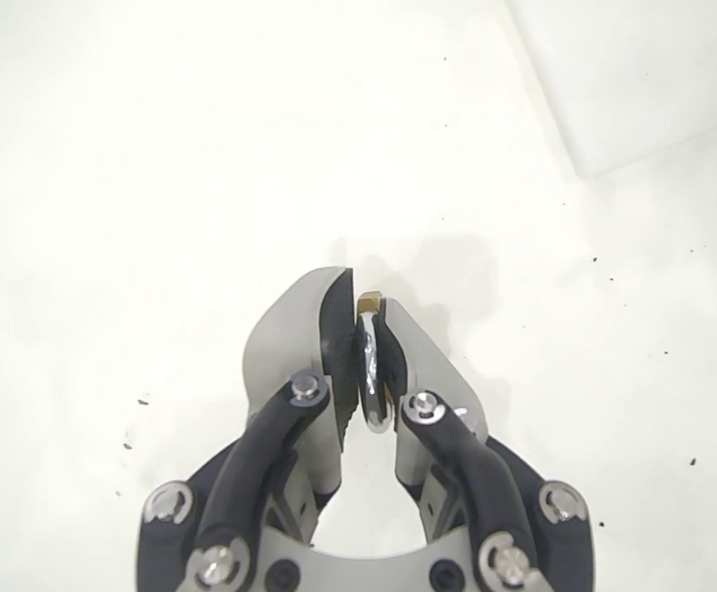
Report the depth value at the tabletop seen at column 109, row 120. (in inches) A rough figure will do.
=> 7 inches.
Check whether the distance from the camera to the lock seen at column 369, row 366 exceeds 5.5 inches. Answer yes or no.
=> No.
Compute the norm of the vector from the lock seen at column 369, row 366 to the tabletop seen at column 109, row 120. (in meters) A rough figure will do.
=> 0.16 meters.
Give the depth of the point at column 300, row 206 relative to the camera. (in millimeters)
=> 166 millimeters.
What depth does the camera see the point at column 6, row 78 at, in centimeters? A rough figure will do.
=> 17 centimeters.
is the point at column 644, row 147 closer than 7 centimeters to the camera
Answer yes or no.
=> No.
